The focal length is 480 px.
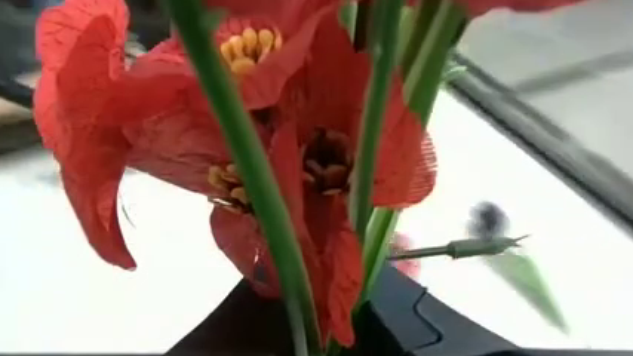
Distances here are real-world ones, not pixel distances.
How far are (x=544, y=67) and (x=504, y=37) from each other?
32.8cm

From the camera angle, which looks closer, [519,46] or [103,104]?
[103,104]

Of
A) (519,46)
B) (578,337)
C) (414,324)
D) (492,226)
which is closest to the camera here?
(414,324)

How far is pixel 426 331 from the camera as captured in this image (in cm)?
6.5

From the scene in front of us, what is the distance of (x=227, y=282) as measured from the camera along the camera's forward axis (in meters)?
0.490

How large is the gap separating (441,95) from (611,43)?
2399mm

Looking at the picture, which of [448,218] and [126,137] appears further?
[448,218]

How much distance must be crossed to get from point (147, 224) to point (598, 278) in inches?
19.30

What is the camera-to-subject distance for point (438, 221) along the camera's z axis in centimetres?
56.3

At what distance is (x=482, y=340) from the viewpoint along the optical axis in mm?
63

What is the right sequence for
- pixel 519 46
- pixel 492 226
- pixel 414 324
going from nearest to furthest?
pixel 414 324, pixel 492 226, pixel 519 46

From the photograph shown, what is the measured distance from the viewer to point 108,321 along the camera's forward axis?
1.480 ft

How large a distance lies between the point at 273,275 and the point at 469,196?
21.79 inches

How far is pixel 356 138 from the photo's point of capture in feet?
0.243

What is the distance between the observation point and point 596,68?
2463 mm

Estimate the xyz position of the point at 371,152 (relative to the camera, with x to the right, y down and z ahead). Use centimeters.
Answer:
(0.8, -0.4, 7.1)

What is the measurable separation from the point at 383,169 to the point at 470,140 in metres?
0.630

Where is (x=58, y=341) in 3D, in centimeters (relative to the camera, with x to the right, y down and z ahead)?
(-24.5, 15.6, 43.2)

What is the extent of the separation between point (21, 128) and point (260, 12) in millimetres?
708

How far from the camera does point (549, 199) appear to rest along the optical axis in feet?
1.954

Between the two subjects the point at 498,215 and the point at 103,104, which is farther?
the point at 498,215

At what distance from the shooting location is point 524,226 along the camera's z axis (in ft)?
1.854

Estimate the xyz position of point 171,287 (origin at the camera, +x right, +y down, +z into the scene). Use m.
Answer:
(-0.151, 0.112, 0.482)
